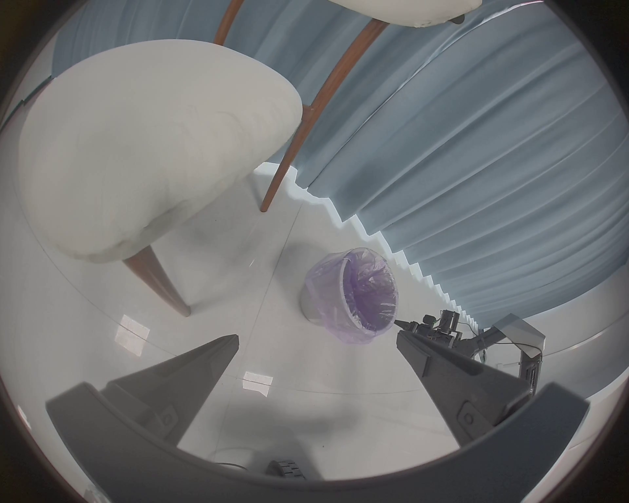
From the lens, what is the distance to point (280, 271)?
0.560 meters

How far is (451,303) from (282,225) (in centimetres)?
172.0

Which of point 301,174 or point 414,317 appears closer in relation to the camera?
point 301,174

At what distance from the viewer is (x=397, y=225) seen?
86.2 cm

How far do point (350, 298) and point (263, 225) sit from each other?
39.8cm

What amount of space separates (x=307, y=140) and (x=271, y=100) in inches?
21.57

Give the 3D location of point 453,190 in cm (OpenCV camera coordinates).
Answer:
(62.8, -27.3, 60.5)

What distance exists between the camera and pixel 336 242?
2.480 ft

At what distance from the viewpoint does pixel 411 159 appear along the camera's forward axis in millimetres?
479

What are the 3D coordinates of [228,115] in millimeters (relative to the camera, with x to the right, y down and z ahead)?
(-65, -103, 98)

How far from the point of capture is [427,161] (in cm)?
55.1

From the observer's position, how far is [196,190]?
8.7 centimetres

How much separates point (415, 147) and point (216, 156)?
0.618 metres

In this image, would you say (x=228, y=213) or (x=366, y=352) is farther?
(x=366, y=352)

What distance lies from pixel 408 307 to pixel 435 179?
707 millimetres

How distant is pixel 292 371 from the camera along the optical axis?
1.481 ft

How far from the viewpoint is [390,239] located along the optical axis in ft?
3.022

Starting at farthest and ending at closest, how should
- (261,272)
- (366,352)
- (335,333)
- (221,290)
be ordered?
(366,352) > (261,272) > (221,290) > (335,333)

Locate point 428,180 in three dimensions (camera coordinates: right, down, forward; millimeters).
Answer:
(458, -285, 574)

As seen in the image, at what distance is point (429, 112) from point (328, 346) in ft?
2.878

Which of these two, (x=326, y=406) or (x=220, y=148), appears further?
(x=326, y=406)

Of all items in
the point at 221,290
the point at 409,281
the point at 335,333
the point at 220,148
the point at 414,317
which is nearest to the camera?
the point at 220,148

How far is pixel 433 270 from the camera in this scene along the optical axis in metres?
1.006
